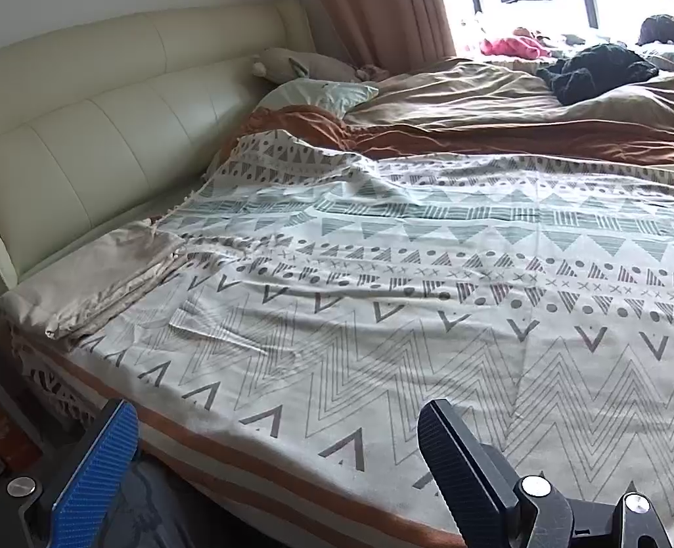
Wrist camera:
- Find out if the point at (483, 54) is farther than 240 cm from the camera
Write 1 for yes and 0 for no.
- 0
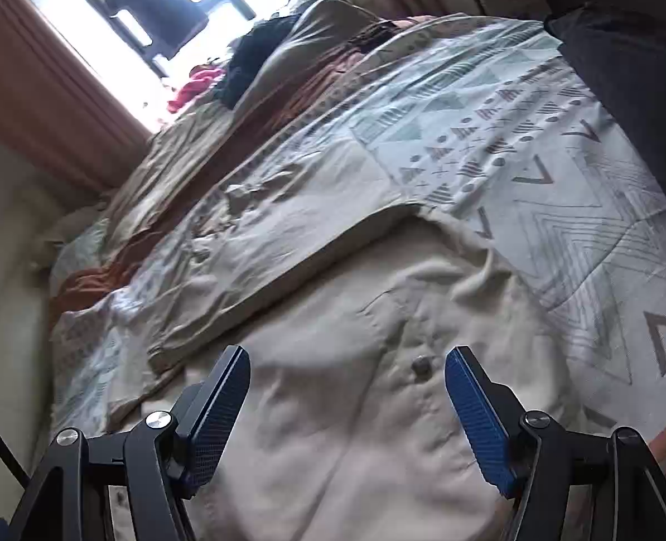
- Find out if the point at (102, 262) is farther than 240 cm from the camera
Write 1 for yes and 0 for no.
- 0
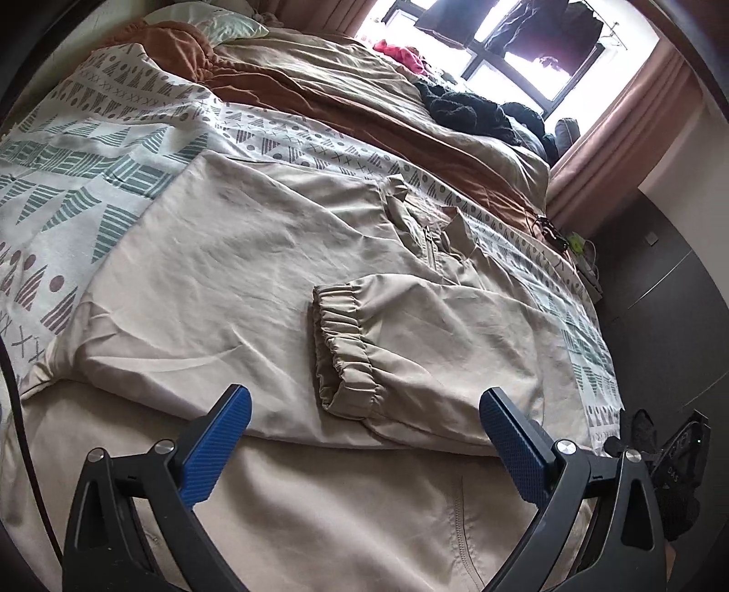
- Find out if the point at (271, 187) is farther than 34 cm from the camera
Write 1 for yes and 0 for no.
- 0
